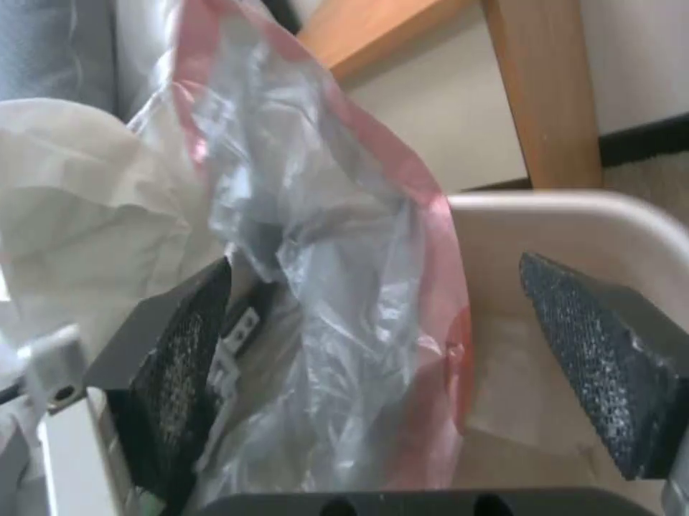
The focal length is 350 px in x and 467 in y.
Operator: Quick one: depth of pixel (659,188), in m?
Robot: Approx. 0.574 m.
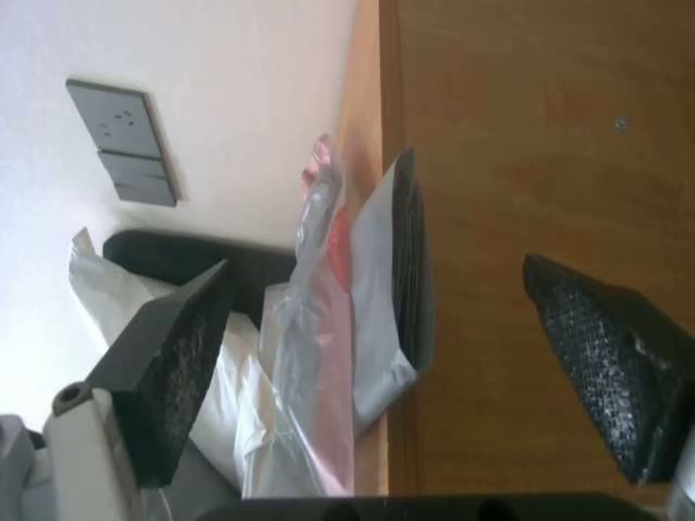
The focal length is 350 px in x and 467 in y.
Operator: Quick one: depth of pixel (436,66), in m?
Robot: Approx. 0.207 m.
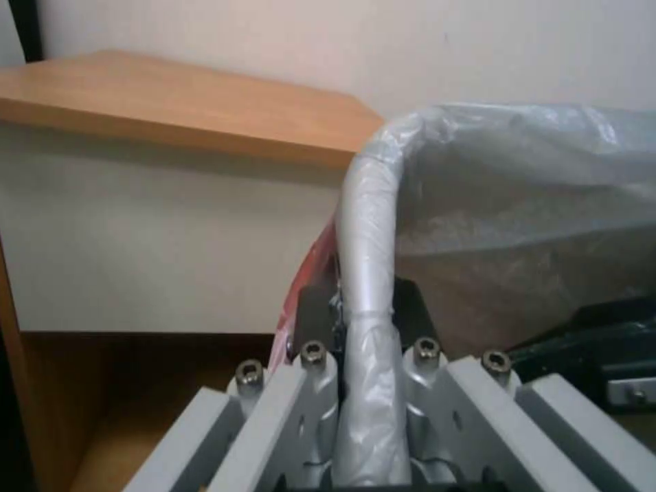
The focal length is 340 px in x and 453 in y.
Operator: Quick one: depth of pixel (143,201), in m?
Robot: Approx. 0.296 m.
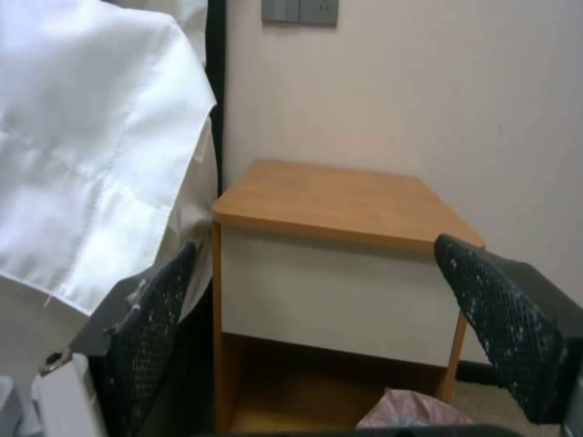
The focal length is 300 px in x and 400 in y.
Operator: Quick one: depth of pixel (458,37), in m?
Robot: Approx. 0.647 m.
